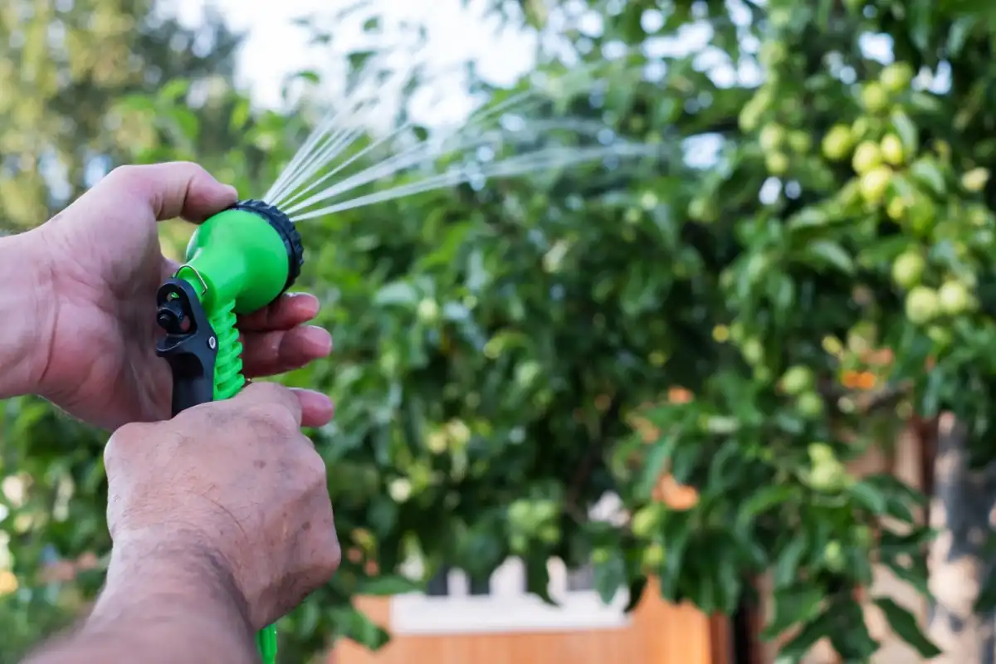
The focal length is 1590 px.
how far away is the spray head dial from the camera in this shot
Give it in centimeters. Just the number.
84.3
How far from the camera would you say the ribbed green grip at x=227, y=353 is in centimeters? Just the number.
78.7
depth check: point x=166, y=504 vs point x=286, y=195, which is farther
point x=286, y=195
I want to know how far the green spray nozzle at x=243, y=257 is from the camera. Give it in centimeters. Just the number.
81.1
